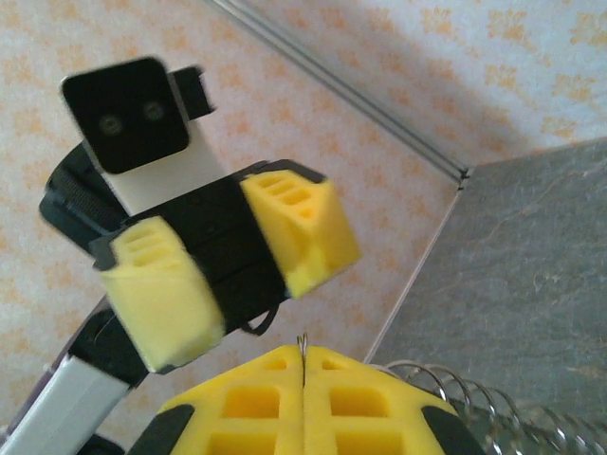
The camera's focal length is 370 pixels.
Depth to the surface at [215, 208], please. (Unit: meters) 0.169
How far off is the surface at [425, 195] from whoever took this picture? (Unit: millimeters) 852
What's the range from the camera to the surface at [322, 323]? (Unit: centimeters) 80.8
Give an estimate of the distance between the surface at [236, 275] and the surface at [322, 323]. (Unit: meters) 0.669
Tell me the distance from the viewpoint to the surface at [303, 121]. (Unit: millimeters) 782
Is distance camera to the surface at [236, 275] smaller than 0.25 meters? yep
